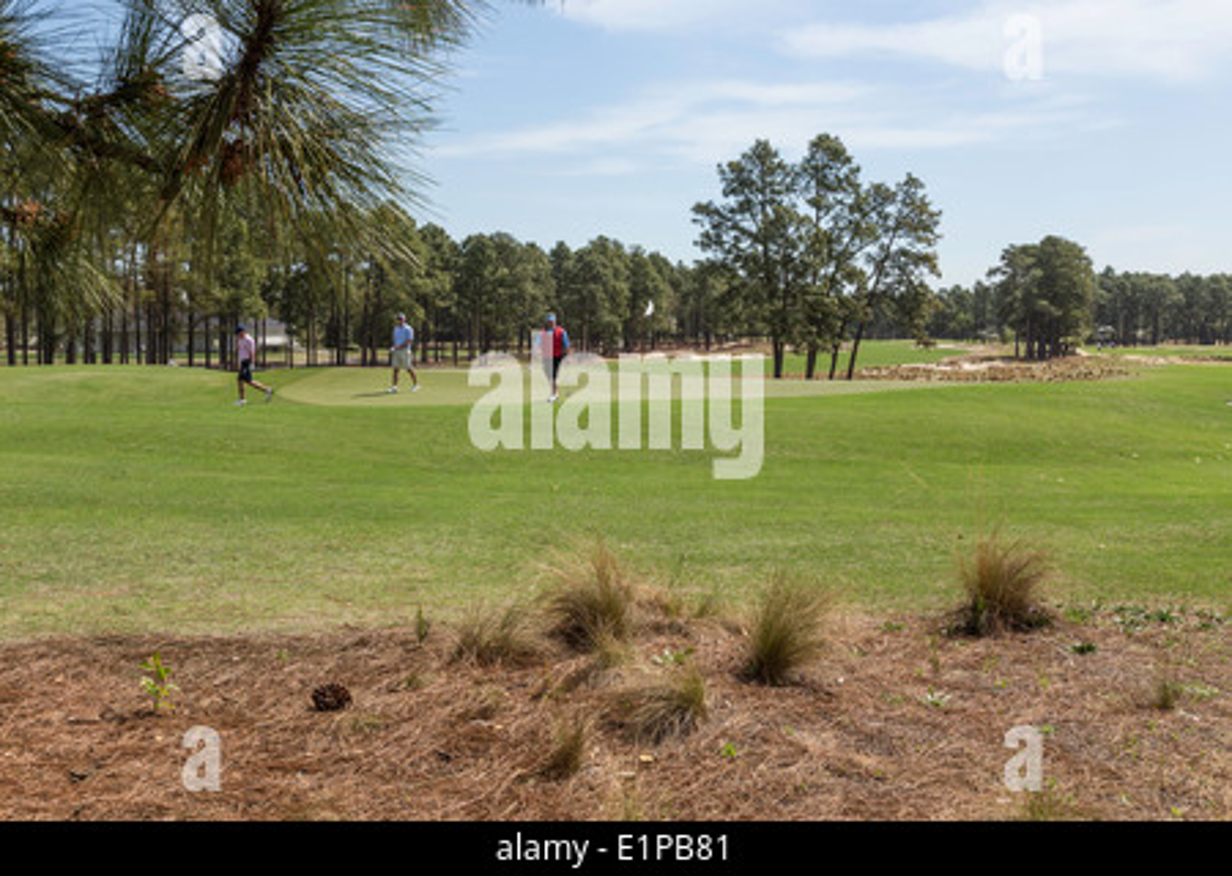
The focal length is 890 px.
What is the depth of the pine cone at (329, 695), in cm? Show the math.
Edge pixels: (310, 698), (352, 698)
Physical span ≈ 20.0 cm
Span in pixels = 352 − 310 = 42 px
Distance = focal length × physical span / span in pixels = 890 × 20.0 / 42 = 423.8 cm
